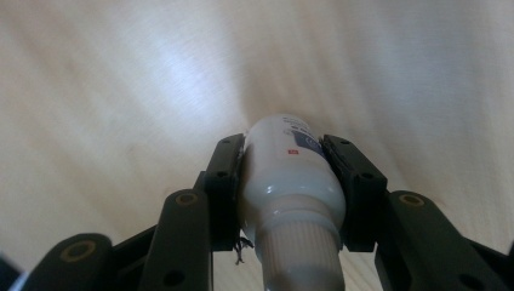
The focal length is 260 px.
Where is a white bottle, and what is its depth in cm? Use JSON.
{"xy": [291, 197], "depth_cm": 7.0}
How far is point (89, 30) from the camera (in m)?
0.112
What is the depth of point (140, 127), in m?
0.130
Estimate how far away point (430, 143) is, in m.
0.128
